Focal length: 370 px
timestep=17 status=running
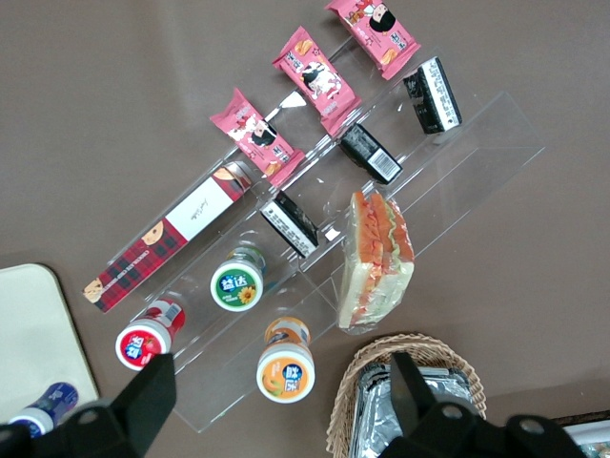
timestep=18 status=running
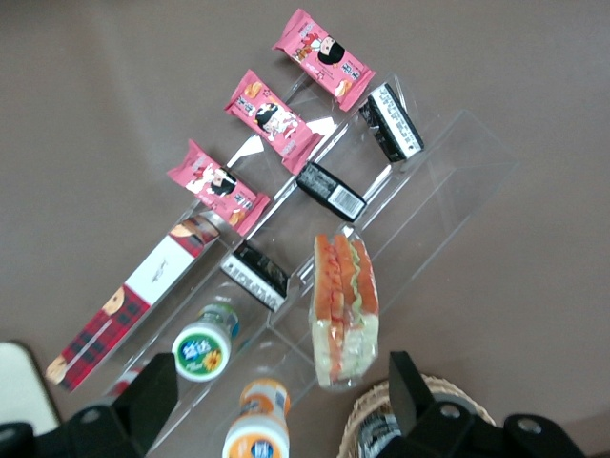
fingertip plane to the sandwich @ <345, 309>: 11.6 centimeters.
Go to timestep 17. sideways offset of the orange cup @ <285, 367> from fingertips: 1.3 centimeters left.
